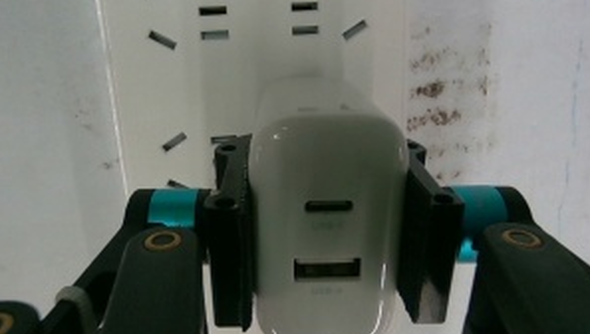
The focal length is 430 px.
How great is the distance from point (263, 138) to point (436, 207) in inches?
1.40

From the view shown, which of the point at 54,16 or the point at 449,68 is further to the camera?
the point at 449,68

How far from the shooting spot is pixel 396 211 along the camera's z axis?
9.2 cm

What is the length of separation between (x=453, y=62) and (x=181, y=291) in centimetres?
13.7

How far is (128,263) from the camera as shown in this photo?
67mm

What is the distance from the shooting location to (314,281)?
94 millimetres

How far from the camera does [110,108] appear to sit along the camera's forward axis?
0.144 metres

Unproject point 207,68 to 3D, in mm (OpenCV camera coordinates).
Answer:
(-24, -27, 120)

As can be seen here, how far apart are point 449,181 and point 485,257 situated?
4.09 inches

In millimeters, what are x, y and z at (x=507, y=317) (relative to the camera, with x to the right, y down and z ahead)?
(31, 22, 65)

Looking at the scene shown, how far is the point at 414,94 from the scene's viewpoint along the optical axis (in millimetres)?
162

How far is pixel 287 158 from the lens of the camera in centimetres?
8.6

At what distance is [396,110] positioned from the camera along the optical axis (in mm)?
133

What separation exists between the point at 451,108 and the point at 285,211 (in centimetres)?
10.3

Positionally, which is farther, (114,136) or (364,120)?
(114,136)

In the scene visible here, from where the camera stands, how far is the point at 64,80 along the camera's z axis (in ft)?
0.457

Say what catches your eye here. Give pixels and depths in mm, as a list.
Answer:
- white charger [328,223]: 90 mm

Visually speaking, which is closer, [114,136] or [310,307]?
[310,307]
